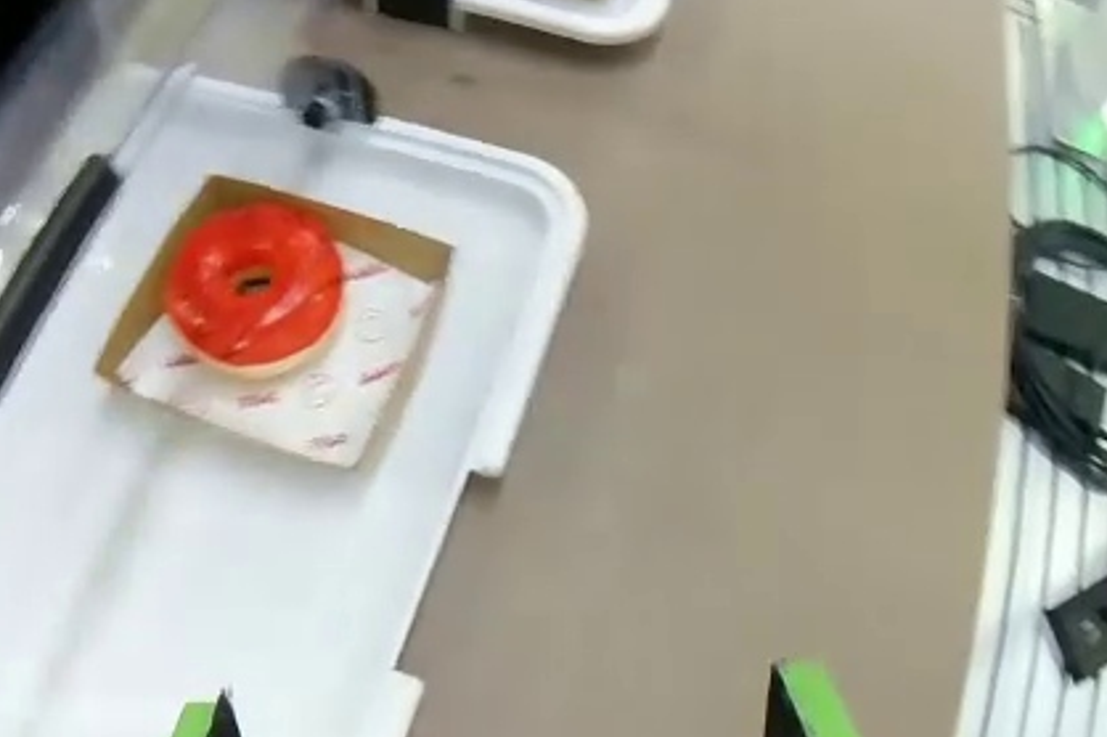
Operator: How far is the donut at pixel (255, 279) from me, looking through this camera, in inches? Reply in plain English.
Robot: The donut at pixel (255, 279) sits 18.8 inches from the camera.
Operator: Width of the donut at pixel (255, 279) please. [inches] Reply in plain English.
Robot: To fit around the donut at pixel (255, 279), the fingers should spread 3.5 inches.
